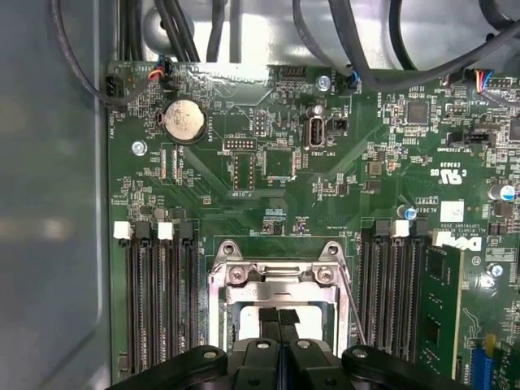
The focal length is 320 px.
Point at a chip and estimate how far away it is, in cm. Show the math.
Pixel: (418, 110)
Endpoints: (418, 101), (418, 123)
Apparent size = 123 - 101 = 22 px
True size ≈ 1.2 cm
Depth = focal length · true size / apparent size = 320 · 1.2 / 22 = 17.5 cm
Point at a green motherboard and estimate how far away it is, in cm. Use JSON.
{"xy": [277, 162], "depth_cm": 17.2}
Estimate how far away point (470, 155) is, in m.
0.177
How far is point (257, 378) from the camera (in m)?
0.090
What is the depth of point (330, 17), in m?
0.181
